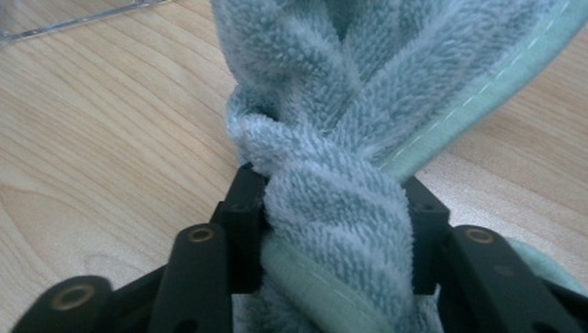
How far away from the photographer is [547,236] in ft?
0.365

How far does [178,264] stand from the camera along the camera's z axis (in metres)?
0.060

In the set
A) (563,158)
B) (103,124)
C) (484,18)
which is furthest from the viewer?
(103,124)

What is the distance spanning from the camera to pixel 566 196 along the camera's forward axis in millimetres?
114

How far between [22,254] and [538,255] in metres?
0.189

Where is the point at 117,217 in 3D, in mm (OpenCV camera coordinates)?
(-75, 22, 127)

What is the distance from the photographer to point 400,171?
77 millimetres

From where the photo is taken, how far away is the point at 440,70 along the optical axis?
0.068 metres

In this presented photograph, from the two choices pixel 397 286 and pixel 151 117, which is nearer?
pixel 397 286

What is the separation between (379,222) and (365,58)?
41 mm

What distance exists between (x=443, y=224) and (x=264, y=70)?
0.059 meters

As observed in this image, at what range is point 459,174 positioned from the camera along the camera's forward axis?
12.0 cm

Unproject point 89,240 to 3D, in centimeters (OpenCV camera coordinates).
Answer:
(-8.6, 3.1, 12.6)

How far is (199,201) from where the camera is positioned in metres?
0.126

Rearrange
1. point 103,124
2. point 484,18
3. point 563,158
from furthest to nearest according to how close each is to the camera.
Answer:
1. point 103,124
2. point 563,158
3. point 484,18

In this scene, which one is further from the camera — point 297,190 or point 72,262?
point 72,262

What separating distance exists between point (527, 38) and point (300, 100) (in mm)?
52

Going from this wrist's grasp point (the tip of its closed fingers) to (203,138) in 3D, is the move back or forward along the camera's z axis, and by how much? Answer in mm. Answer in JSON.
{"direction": "forward", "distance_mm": 21}

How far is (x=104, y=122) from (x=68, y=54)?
46 millimetres

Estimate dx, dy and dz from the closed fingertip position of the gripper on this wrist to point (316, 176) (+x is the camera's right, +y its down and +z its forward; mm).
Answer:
(-3, -4, -42)

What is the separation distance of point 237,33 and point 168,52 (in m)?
0.091

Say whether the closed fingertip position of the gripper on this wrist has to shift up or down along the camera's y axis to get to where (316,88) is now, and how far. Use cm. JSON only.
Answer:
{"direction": "up", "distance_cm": 2.7}

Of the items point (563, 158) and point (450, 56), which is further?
point (563, 158)

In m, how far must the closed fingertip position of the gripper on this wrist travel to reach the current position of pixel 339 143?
0.037

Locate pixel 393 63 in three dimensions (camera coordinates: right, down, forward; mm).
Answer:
(24, -25, 74)

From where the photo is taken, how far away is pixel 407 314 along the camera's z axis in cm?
6.8

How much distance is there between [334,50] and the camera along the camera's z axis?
0.077 metres
